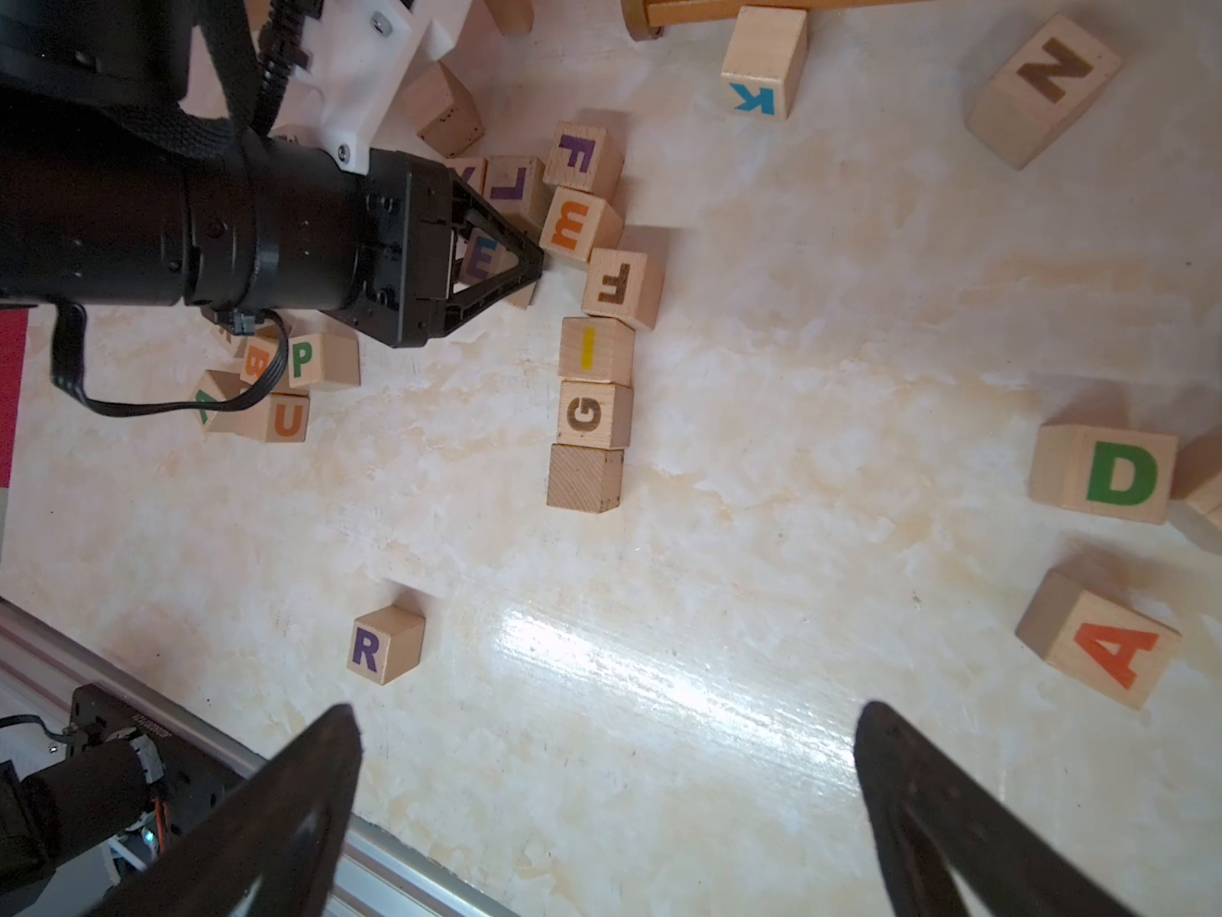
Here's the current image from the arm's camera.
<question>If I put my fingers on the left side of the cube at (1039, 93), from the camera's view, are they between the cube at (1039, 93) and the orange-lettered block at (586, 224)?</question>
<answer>yes</answer>
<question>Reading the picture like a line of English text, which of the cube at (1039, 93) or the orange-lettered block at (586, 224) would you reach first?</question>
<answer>the orange-lettered block</answer>
